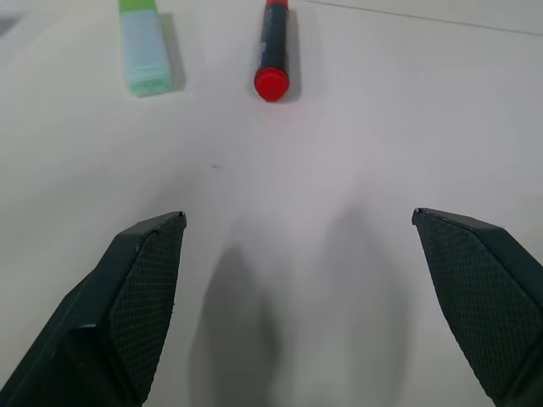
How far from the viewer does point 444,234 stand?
0.277ft

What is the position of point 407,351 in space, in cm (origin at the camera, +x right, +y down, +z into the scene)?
(4.6, 4.8, 10.8)

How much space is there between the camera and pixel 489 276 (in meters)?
0.07

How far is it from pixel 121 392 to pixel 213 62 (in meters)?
0.19

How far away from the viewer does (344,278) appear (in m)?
0.12

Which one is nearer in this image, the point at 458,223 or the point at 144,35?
the point at 458,223

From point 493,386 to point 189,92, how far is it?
177 mm

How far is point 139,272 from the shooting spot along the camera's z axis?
0.223 feet

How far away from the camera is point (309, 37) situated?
8.86 inches

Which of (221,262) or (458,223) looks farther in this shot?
(221,262)

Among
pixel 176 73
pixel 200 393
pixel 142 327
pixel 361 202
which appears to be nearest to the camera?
pixel 142 327

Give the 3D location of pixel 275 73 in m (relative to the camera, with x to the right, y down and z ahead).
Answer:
(0.004, -0.067, 0.172)

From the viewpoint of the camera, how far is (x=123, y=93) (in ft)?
0.60

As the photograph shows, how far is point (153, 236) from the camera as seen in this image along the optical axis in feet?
0.25

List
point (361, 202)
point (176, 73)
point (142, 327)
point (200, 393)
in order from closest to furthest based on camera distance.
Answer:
point (142, 327) < point (200, 393) < point (361, 202) < point (176, 73)

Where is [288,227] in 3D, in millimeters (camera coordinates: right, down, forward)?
(9, 10, 134)

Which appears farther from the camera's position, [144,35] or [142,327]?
[144,35]

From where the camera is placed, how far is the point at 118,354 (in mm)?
59

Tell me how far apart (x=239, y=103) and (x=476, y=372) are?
15.3 centimetres

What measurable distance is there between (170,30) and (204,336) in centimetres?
20.2

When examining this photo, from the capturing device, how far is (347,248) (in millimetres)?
128

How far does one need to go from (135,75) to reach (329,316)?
15.8 cm

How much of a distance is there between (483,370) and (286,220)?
8.1cm
